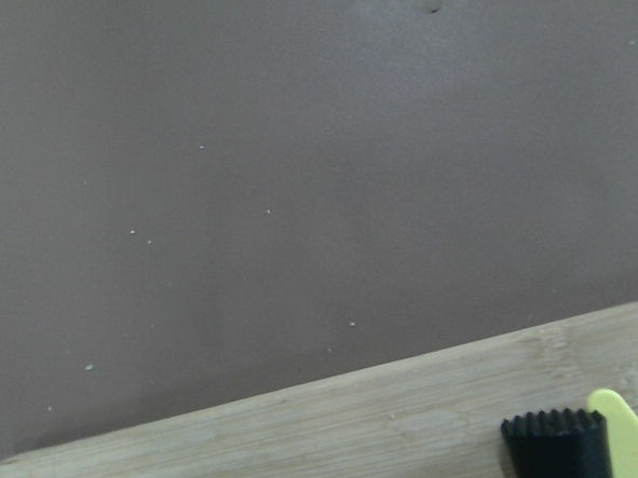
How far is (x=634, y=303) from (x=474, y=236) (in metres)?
0.062

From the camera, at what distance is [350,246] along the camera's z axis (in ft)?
0.735

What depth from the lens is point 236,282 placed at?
0.765 feet

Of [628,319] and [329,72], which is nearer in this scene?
[628,319]

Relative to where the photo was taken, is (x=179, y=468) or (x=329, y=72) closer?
(x=179, y=468)

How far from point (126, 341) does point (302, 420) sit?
0.329 feet

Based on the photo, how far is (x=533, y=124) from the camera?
8.46 inches

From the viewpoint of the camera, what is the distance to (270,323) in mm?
226

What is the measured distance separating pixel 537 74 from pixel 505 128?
1.09 inches

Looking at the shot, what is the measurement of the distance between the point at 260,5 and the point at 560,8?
0.142 metres

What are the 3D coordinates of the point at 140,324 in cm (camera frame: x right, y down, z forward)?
(-8.6, 4.1, 24.1)

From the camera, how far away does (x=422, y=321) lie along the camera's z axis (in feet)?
0.692

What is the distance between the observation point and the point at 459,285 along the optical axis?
21.0 centimetres

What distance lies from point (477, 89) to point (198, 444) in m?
0.193

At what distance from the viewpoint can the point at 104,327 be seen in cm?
24.5

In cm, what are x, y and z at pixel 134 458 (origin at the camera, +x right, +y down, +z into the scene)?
(-7.7, 9.2, 20.8)

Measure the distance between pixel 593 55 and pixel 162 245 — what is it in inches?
8.39

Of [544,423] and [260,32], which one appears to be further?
[260,32]

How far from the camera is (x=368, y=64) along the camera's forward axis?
0.777 ft

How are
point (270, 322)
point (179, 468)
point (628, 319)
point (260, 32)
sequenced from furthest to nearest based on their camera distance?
point (260, 32) → point (270, 322) → point (179, 468) → point (628, 319)

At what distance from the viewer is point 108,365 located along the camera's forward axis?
24.1cm

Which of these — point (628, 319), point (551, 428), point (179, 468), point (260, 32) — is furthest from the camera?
point (260, 32)

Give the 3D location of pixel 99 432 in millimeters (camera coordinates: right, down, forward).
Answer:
(-104, 92, 235)
